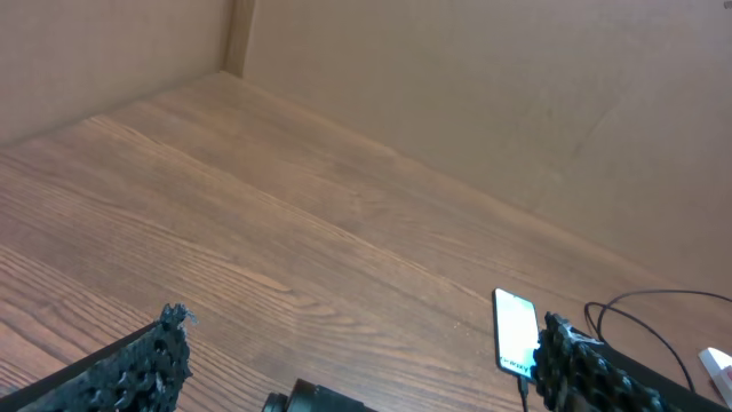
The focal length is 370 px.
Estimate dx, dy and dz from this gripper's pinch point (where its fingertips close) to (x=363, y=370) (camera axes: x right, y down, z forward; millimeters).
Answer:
(-4, 165, 356)

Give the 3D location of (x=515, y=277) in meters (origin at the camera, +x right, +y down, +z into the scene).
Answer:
(0.281, 0.134, 0.703)

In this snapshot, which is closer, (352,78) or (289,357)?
(289,357)

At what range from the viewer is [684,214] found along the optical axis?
0.842 meters

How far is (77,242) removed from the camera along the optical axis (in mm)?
451

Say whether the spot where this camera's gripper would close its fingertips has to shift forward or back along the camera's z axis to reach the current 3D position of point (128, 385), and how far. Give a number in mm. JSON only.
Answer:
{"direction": "back", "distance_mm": 22}

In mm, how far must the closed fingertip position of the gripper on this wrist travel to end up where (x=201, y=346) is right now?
379

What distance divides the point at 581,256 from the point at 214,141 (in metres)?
0.836

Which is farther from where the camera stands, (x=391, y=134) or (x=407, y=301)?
(x=391, y=134)

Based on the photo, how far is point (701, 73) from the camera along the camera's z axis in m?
0.708

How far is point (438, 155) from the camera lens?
927 mm

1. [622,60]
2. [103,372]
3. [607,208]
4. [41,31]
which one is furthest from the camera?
[607,208]

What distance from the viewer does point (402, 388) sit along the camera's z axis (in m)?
0.450

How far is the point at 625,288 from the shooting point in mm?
808

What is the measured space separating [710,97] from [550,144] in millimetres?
293

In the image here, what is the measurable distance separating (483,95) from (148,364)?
2.820ft

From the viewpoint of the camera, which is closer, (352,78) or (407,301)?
(407,301)

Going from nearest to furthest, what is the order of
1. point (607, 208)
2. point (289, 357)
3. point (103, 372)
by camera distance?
point (103, 372)
point (289, 357)
point (607, 208)

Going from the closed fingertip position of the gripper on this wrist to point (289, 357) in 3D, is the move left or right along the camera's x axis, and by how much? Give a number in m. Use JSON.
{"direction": "left", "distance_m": 0.089}

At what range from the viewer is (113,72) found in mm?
657

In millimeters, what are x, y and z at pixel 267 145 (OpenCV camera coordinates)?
(-204, -124, 757)

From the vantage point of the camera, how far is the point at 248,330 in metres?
0.440

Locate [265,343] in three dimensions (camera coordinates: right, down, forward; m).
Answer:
(-0.119, 0.161, 0.434)

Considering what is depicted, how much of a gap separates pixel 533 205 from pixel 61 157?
0.952 metres

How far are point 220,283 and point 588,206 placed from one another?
0.839m

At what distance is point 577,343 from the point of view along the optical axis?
80mm

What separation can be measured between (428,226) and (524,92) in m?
0.370
